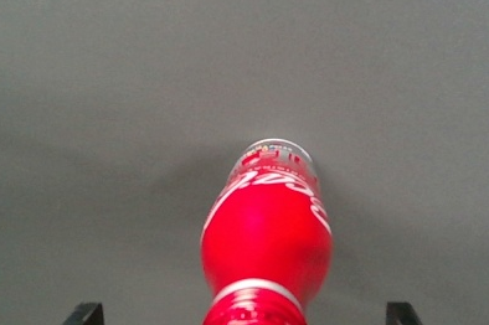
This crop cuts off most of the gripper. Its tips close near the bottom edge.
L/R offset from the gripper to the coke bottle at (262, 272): Right: 0.7cm.
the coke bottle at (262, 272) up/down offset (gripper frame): Up: 1.2cm.
